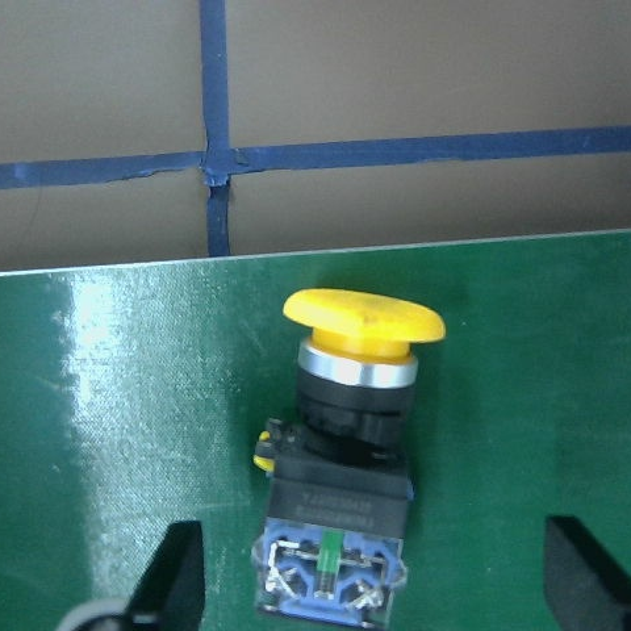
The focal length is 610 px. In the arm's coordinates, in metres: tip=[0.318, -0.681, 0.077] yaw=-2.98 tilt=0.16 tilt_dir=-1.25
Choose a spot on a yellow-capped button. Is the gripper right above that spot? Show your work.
Yellow-capped button: pixel (370, 327)
Going straight down, the gripper lands at: (369, 535)
Offset right in the picture ≈ 0.001 m
Offset up in the picture ≈ 0.055 m
Picture right, in the arm's axes = (cos(yaw), sin(yaw)) = (cos(-2.98), sin(-2.98)) = (-0.987, -0.161)
Picture up, in the arm's axes = (-sin(yaw), cos(yaw)) = (0.161, -0.987)
Move = offset right * picture right + offset up * picture up = 0.001 * (-0.987, -0.161) + 0.055 * (0.161, -0.987) = (0.008, -0.054) m
Target = tip + move = (0.318, -0.681) + (0.008, -0.054) = (0.326, -0.735) m
Length of the move = sqrt(0.008^2 + (-0.054)^2) = 0.055 m
Lined up (within 0.02 m)? 0.055 >= 0.02, so no
